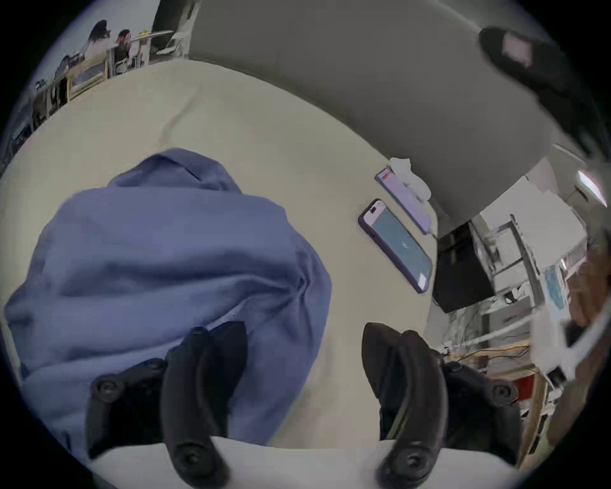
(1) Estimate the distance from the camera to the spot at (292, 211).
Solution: 0.209 m.
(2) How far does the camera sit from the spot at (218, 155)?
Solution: 0.204 m.
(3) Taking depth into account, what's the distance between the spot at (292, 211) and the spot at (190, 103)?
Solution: 0.329 m.
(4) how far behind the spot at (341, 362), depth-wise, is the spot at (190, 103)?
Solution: 0.091 m.
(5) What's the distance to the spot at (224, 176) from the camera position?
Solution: 0.176 m.
